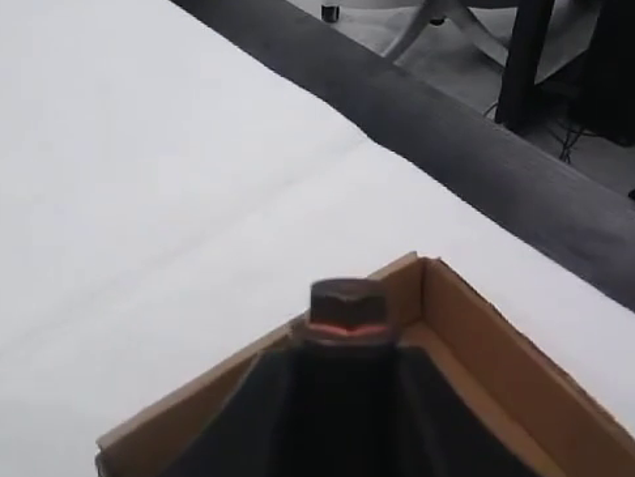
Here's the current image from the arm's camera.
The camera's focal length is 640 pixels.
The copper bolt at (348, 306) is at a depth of 10.9 cm.
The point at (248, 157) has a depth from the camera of 39.6 cm.
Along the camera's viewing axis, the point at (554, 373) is 24.8 cm out.
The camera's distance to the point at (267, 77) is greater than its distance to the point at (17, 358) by 14.4 cm.
